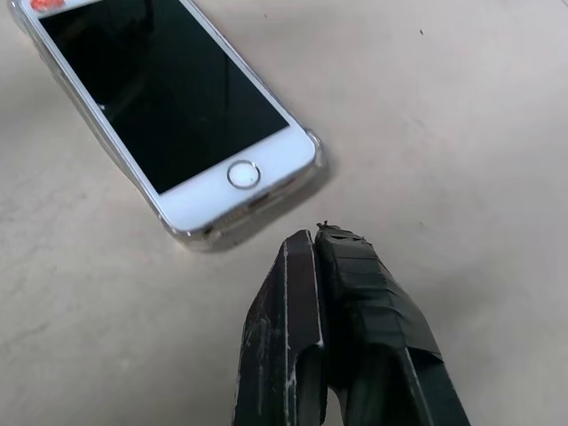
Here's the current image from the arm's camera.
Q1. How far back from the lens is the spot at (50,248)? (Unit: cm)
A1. The camera is 11.1 cm from the spot at (50,248).

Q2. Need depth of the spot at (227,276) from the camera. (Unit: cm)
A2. About 11.6 cm.

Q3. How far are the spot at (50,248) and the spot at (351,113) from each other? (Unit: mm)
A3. About 121 mm apart.

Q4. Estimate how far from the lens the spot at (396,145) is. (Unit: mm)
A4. Its depth is about 143 mm.

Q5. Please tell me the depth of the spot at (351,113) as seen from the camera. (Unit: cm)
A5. 14.5 cm from the camera.

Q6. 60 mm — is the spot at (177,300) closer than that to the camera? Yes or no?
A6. no

